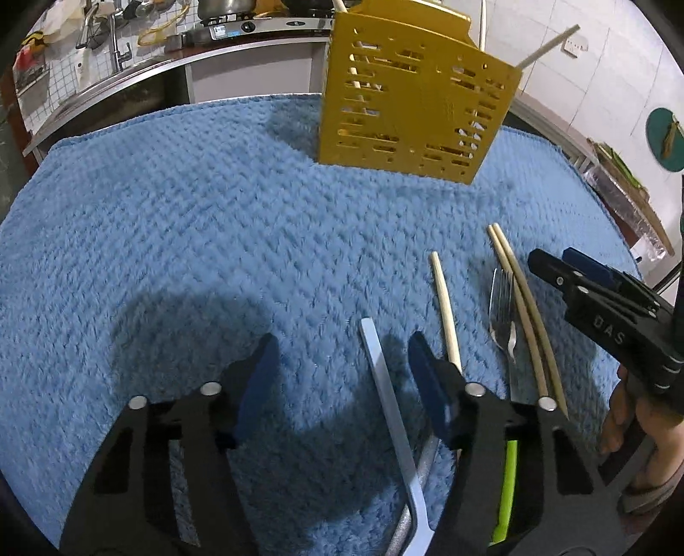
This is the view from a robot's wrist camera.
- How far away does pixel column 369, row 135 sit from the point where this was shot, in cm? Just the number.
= 18.6
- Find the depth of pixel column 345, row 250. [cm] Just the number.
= 15.9
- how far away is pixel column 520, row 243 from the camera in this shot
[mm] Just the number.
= 192
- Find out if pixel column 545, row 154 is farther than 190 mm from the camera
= Yes
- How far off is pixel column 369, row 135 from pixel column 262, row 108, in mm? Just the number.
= 161
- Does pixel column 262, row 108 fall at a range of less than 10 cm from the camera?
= No
